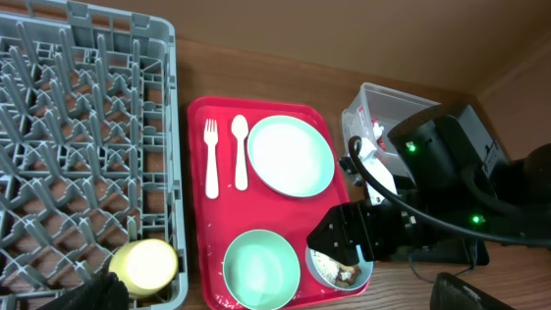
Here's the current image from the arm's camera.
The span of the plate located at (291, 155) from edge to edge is 0.185 m.
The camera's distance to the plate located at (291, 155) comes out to 0.640 m.
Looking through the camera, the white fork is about 0.541 m away.
